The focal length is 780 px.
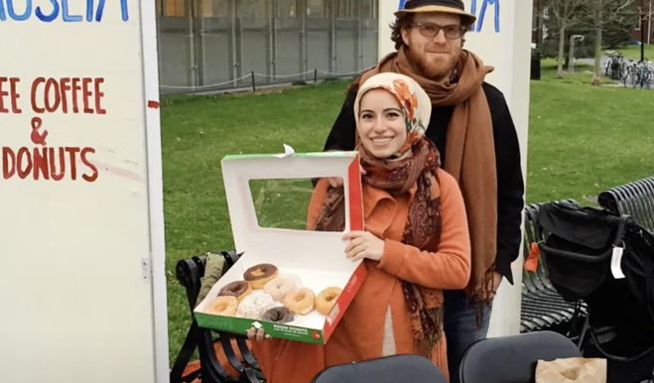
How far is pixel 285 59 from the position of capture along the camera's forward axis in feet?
81.6

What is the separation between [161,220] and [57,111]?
0.51m

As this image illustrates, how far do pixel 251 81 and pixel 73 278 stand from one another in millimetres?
20884

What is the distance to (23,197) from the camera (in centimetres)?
277

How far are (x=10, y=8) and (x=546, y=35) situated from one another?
32.0 metres

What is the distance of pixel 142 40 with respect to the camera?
2.63m

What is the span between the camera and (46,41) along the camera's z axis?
2644 millimetres

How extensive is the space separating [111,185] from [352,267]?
91cm

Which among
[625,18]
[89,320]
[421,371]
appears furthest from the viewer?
[625,18]

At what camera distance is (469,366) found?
2614mm

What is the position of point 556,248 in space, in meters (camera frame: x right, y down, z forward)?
(1.27, 0.32, 4.31)

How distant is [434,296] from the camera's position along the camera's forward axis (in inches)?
99.8

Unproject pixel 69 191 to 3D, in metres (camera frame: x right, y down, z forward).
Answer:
(-0.90, 0.00, 2.76)

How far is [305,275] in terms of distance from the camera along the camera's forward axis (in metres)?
2.49

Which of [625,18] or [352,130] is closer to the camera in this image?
[352,130]

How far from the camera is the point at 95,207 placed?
108 inches

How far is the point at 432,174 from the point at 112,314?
1.26 meters

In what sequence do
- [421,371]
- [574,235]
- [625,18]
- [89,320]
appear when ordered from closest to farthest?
[421,371], [89,320], [574,235], [625,18]

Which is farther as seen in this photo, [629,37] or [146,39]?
[629,37]

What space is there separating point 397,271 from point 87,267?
1.14 meters

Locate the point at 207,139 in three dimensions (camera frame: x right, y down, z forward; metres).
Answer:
(-2.10, -0.92, 13.85)

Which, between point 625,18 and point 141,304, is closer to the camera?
point 141,304

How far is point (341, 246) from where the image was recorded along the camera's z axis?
2.43m
